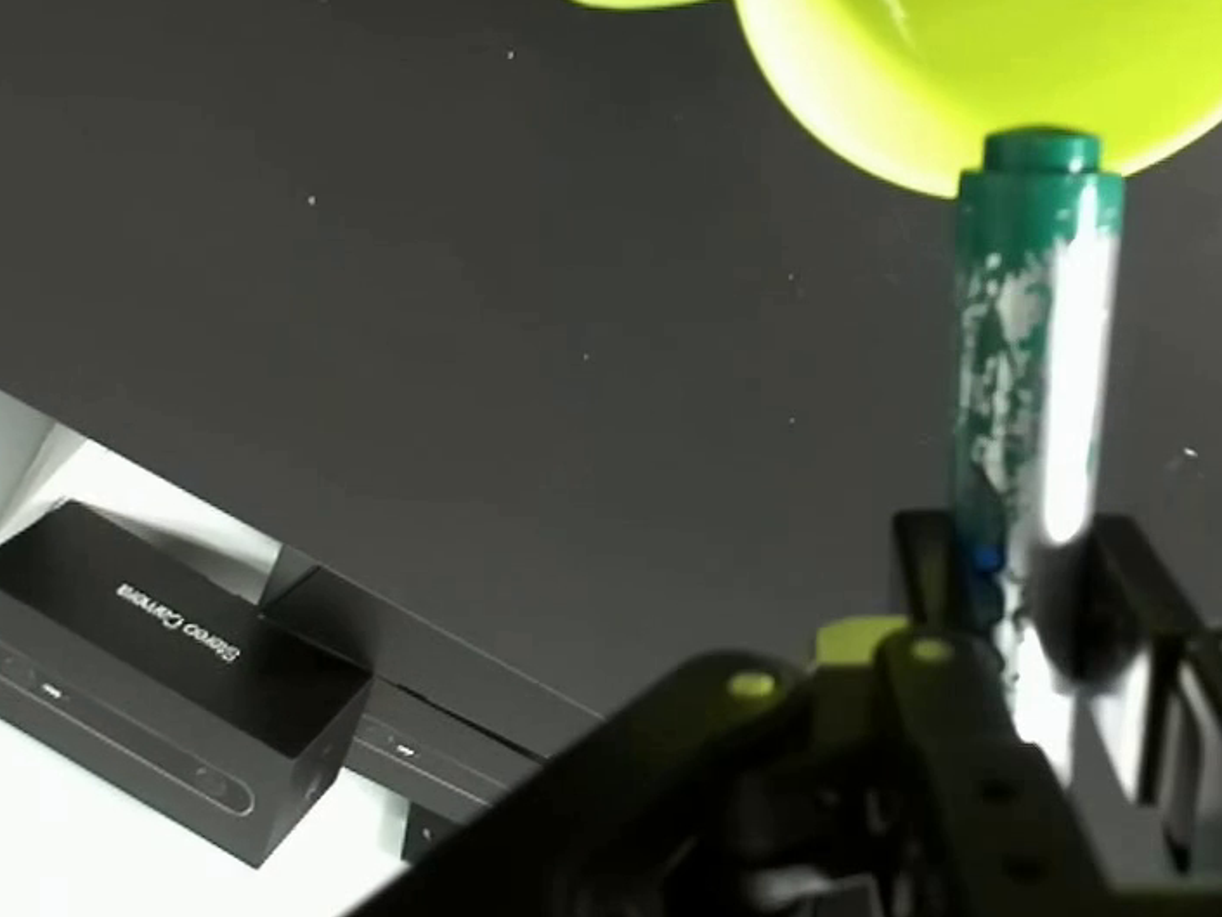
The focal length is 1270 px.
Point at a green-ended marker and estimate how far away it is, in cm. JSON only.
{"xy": [1039, 198], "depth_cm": 14.4}
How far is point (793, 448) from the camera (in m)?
0.392
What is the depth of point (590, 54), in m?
0.294
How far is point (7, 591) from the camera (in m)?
0.659
